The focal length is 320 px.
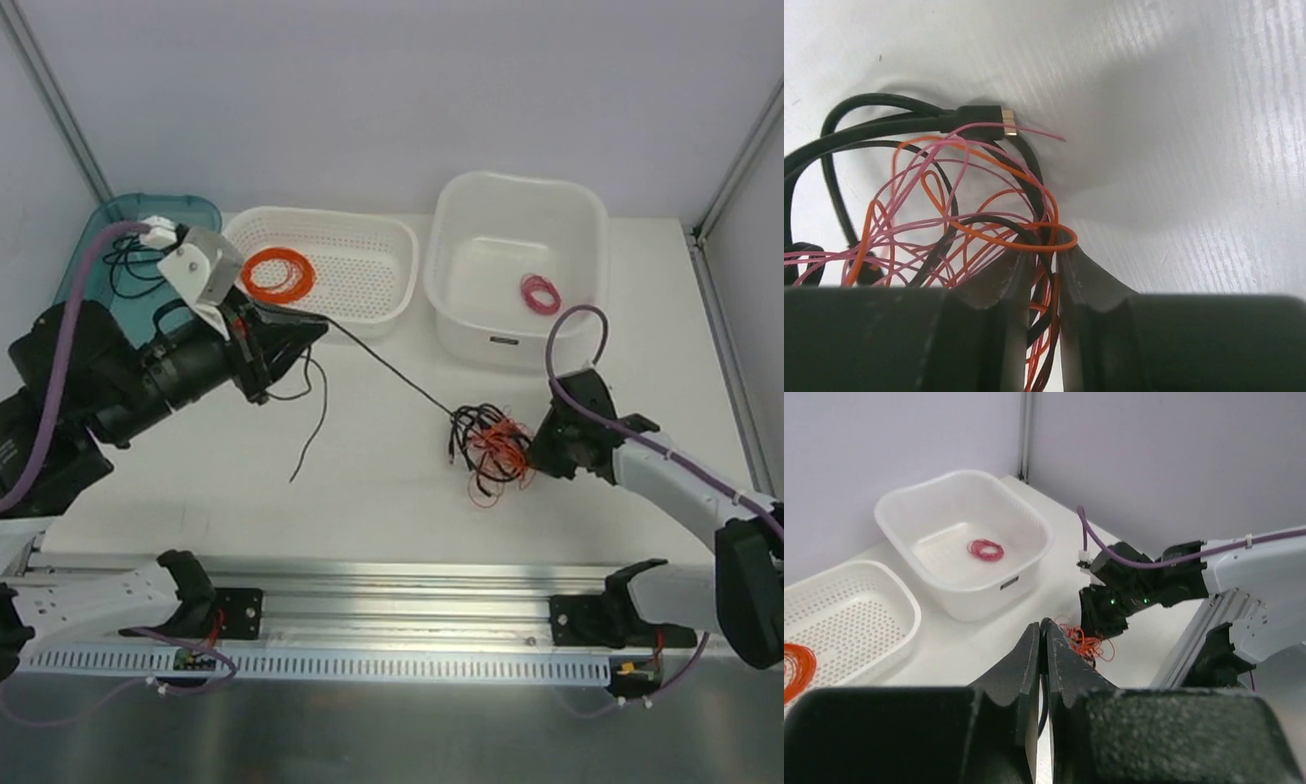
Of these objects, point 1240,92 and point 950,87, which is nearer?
point 1240,92

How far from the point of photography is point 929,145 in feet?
0.514

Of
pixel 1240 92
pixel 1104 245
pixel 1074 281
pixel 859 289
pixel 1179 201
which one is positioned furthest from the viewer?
pixel 1104 245

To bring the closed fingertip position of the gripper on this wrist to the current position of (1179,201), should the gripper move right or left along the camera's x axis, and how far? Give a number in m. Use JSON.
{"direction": "right", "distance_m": 0.059}

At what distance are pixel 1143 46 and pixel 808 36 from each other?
0.579ft

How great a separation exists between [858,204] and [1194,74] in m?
0.222

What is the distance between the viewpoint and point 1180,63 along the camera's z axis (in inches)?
4.46

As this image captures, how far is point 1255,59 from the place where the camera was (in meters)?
0.105

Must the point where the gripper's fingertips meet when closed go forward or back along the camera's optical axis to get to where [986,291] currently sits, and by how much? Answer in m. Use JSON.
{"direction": "back", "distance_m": 0.072}

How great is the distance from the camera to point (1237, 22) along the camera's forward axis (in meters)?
0.102

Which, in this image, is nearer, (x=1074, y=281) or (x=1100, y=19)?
(x=1074, y=281)

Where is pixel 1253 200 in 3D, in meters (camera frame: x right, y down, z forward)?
(0.083, 0.000, 0.126)

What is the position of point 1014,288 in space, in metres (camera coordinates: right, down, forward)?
(-0.008, 0.022, 0.079)

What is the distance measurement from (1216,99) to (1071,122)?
2.22 inches

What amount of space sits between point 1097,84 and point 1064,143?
1.15 inches

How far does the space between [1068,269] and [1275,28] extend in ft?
0.327

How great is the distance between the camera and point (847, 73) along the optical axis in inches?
6.79

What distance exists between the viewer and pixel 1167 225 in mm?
145

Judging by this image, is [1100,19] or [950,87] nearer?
[1100,19]

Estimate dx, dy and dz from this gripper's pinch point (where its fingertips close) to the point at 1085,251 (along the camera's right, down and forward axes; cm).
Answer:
(2.3, 0.9, 1.9)

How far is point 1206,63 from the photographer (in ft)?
0.362

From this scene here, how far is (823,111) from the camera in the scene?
19.4 cm

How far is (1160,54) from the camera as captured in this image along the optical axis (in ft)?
0.375

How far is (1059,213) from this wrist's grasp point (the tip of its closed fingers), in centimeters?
2.0

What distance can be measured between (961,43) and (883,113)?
0.219 feet

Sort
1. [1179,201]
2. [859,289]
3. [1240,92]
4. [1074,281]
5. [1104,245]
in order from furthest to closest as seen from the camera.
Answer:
1. [1104,245]
2. [1179,201]
3. [1240,92]
4. [1074,281]
5. [859,289]

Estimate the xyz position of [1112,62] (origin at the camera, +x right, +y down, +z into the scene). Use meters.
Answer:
(0.026, -0.052, 0.122)
